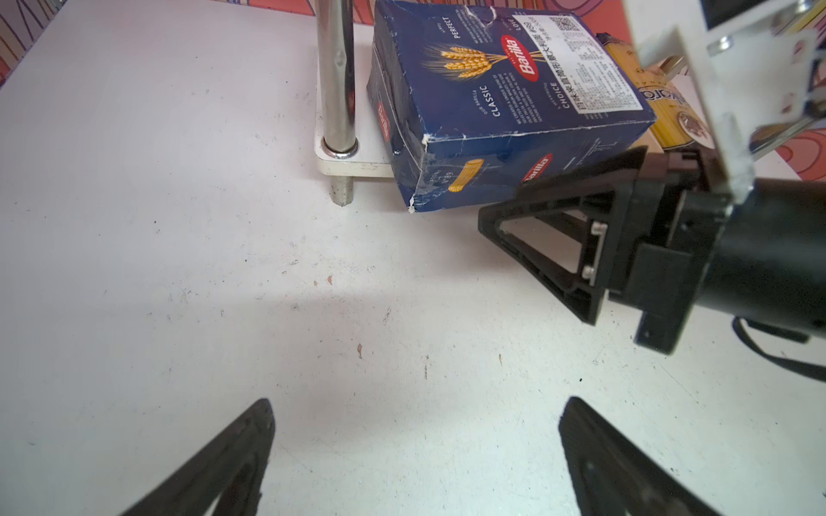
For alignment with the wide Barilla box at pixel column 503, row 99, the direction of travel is right.
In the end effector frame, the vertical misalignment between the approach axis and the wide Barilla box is 8.6 cm up.
